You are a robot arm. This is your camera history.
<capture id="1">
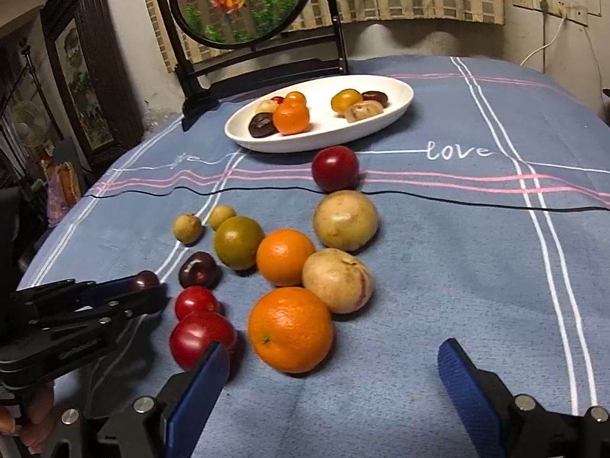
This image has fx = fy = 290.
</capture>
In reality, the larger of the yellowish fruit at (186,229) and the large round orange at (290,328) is the large round orange.
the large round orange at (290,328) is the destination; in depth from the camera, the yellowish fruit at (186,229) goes closer
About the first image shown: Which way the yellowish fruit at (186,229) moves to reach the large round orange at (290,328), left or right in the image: right.
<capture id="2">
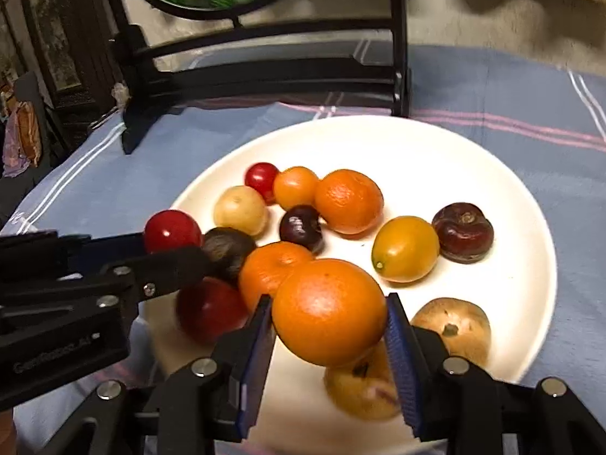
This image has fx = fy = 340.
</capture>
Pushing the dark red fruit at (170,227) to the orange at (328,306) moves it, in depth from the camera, closer
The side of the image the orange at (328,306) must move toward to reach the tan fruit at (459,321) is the right.
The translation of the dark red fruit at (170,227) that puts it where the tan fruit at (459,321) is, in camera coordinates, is 5 inches to the right, 2 inches down and 0 inches back.
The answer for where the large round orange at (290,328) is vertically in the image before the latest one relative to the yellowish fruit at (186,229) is down.
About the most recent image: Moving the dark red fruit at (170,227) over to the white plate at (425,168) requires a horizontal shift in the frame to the right.
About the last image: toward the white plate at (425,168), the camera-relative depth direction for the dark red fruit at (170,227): farther
